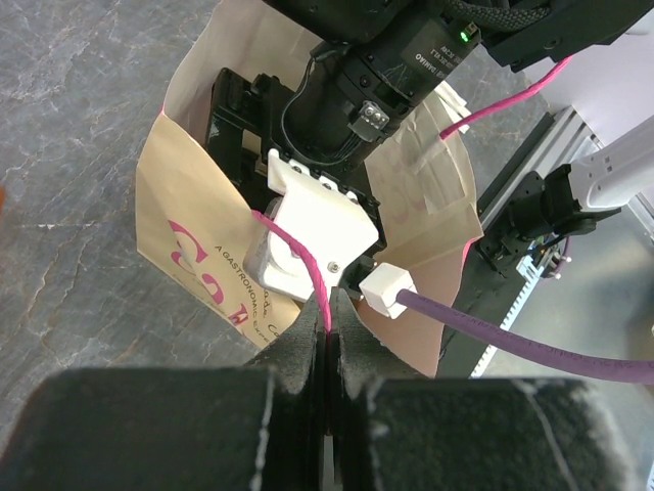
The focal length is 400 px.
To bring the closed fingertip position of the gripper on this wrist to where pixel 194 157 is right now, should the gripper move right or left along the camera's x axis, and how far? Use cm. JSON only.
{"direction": "left", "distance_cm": 6.6}

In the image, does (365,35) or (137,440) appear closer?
(137,440)

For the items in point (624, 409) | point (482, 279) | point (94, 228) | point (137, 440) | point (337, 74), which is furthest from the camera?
point (624, 409)

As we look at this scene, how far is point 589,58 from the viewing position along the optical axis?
2.236 feet

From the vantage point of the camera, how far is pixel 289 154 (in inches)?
8.29

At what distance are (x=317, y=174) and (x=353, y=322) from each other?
0.126 meters

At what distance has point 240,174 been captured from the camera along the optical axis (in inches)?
9.02

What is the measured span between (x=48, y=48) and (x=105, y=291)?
26.1 centimetres

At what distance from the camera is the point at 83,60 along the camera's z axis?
422 mm

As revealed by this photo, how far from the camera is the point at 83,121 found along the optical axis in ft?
1.339

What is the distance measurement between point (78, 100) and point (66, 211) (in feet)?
0.394

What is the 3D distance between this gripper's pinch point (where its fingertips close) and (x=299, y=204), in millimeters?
56

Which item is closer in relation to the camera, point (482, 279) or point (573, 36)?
point (573, 36)

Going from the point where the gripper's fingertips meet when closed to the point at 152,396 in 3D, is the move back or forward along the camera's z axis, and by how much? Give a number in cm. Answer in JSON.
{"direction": "back", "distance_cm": 11.7}

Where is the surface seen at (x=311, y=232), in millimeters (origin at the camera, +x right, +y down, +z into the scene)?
(-10, -7, 188)

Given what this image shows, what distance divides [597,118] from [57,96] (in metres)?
0.855

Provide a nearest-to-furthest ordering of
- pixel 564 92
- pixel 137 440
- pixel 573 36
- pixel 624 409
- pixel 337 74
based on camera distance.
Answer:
pixel 137 440, pixel 573 36, pixel 337 74, pixel 624 409, pixel 564 92

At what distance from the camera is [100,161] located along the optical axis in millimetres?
406

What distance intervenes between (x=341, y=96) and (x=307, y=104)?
21mm

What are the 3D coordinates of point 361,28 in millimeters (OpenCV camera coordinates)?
(12, -91, 165)

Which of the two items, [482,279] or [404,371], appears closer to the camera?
[404,371]

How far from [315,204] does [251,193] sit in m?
0.061

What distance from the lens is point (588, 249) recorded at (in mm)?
683

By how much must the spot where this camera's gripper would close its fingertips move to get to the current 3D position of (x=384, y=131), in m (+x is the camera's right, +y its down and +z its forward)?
(0.030, -0.081, 0.068)

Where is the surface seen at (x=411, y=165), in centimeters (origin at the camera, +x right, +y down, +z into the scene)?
(5.7, -5.9, 29.1)

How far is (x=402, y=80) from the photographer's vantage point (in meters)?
0.194

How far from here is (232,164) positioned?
0.712 ft
